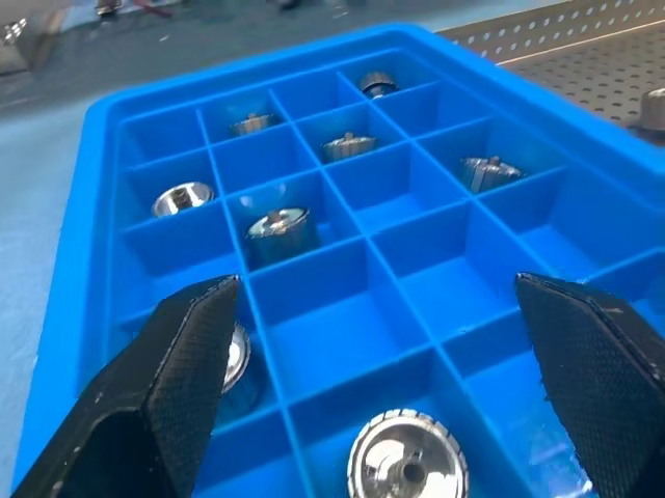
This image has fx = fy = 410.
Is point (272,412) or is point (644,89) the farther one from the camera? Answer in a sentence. Point (644,89) is deeper.
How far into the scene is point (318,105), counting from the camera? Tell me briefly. Close to 30.0 centimeters.
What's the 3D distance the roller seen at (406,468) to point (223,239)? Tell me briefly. roughly 14.1 centimeters
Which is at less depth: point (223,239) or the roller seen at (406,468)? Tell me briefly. The roller seen at (406,468).
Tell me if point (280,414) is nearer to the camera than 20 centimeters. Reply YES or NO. YES
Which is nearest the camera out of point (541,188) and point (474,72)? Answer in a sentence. I'd say point (541,188).
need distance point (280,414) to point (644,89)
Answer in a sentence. They're about 38.4 centimeters apart.
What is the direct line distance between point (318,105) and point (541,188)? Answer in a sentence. They're about 17.3 centimeters apart.
